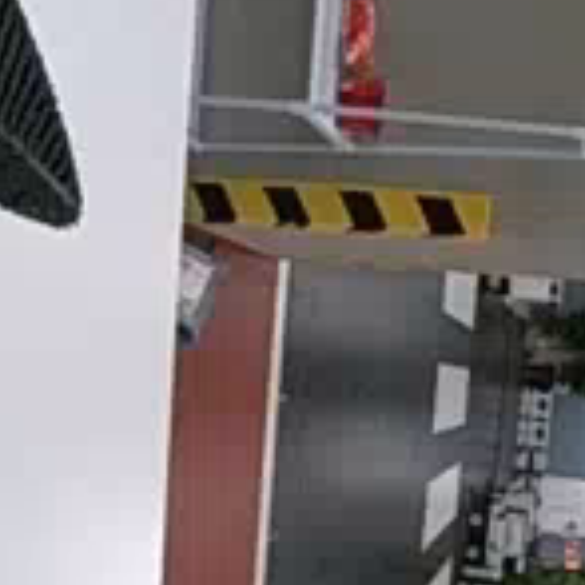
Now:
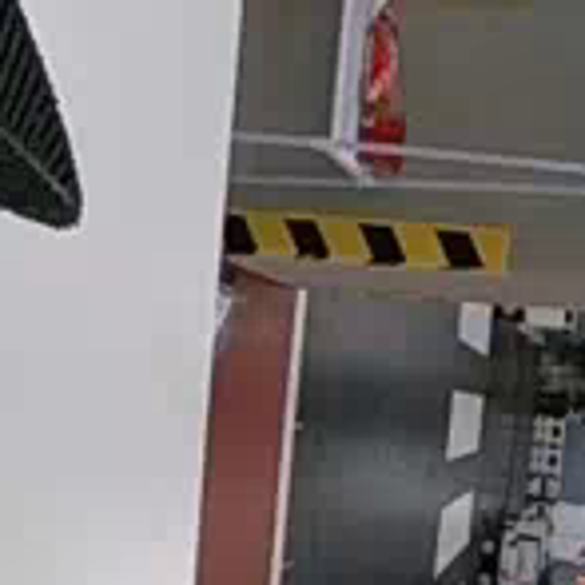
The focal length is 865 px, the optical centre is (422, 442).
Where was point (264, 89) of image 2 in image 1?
[241, 54]
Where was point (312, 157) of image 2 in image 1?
[290, 122]
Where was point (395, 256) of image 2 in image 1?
[377, 224]
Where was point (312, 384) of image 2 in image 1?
[295, 353]
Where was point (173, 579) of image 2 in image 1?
[140, 528]
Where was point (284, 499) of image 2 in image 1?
[269, 472]
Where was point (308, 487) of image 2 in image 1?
[293, 460]
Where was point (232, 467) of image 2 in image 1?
[216, 440]
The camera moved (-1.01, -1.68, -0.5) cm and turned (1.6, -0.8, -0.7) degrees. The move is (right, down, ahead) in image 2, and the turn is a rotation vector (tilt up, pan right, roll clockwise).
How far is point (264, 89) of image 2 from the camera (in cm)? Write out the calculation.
Same point in image 1: (241, 54)
Lens distortion: small
Without the rotation = (241, 54) rotated by (-1.6, 0.8, 0.7) degrees = (260, 82)
Disparity in y = 82 - 89 = -7 px, too small to triangulate
Depth by eye ~ 206.5 cm
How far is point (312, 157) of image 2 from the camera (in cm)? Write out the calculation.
Same point in image 1: (290, 122)
Lens distortion: small
Without the rotation = (290, 122) rotated by (-1.6, 0.8, 0.7) degrees = (307, 148)
Disparity in y = 148 - 157 = -9 px, too small to triangulate
Depth by eye ~ 201.7 cm
